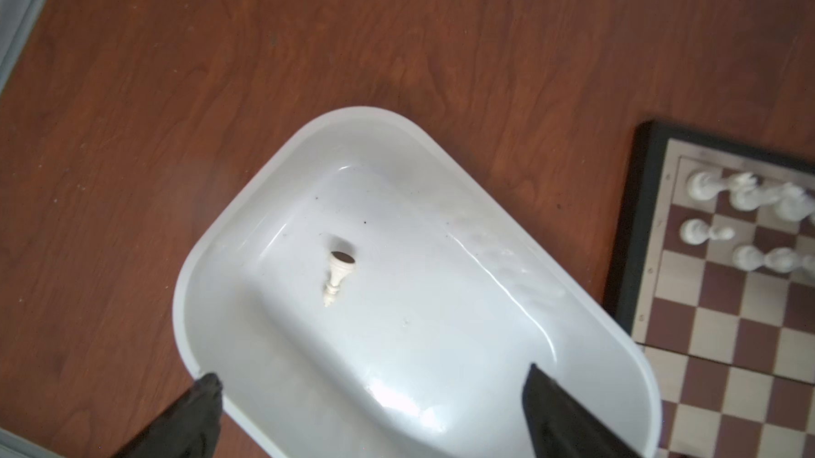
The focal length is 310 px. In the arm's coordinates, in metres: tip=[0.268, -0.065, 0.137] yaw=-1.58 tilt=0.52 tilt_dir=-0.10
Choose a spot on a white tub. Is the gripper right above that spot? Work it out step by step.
White tub: at (417, 134)
Spot straight below the gripper: (362, 297)
Error right in the picture ≈ 0.026 m
Error up in the picture ≈ 0.089 m
Picture right, in the arm's axes = (cos(yaw), sin(yaw)) = (cos(-1.58), sin(-1.58)) = (-0.009, -1.000)
Picture up, in the arm's axes = (-sin(yaw), cos(yaw)) = (1.000, -0.009)
Move = error right × picture right + error up × picture up = 0.026 × (-0.009, -1.000) + 0.089 × (1.000, -0.009) = (0.089, -0.027) m
New position = tip + move = (0.268, -0.065) + (0.089, -0.027) = (0.357, -0.092) m
Length of the move = √(0.089² + (-0.027)²) = 0.093 m
Lined up (within 0.02 m)? 0.093 ≥ 0.02, so no
